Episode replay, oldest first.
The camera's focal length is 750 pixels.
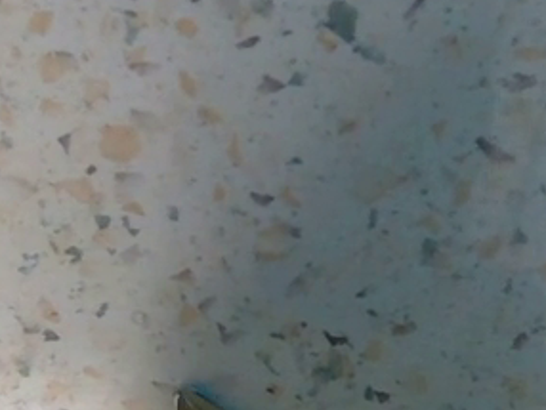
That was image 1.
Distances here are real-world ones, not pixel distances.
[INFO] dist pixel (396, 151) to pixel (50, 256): 4 centimeters
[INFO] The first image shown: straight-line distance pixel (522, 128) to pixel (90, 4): 5 centimeters
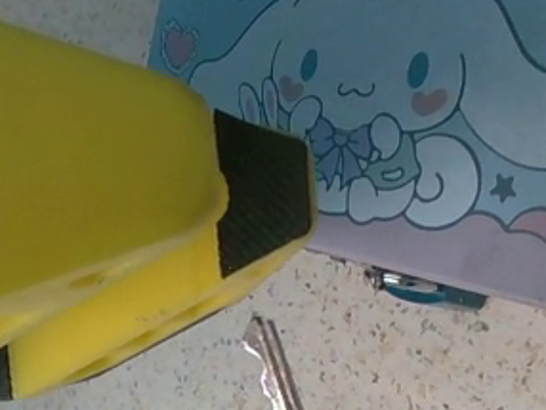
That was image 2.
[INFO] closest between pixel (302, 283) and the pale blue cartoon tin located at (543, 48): the pale blue cartoon tin located at (543, 48)
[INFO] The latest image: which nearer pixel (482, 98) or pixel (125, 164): pixel (125, 164)
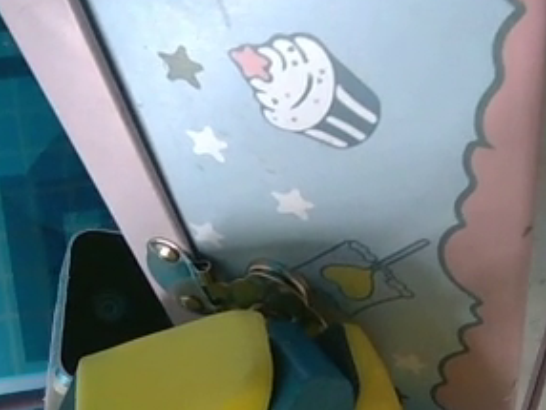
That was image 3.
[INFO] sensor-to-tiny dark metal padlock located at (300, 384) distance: 10 centimeters
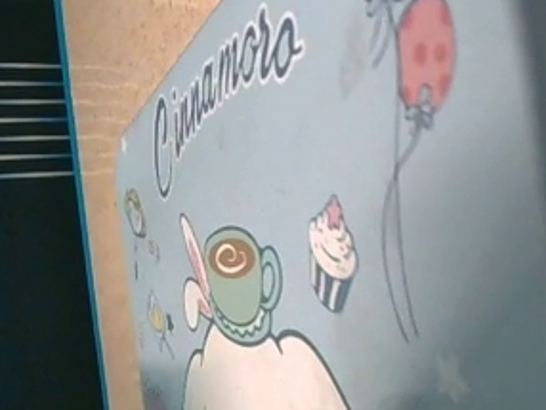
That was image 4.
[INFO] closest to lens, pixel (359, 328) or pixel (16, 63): pixel (359, 328)
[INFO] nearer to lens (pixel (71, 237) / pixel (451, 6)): pixel (451, 6)
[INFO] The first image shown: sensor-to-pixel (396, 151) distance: 8 centimeters
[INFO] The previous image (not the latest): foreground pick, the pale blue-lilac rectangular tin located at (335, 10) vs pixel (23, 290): the pale blue-lilac rectangular tin located at (335, 10)
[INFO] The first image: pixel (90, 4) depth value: 8 centimeters
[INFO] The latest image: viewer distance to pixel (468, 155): 8 centimeters
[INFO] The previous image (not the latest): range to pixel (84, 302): 20 centimeters
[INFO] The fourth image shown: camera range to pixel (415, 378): 9 centimeters
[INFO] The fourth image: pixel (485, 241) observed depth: 8 centimeters
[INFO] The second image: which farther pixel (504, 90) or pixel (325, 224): pixel (325, 224)
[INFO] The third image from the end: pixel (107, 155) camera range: 7 centimeters
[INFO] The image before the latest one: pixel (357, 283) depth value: 12 centimeters
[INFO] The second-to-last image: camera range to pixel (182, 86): 11 centimeters
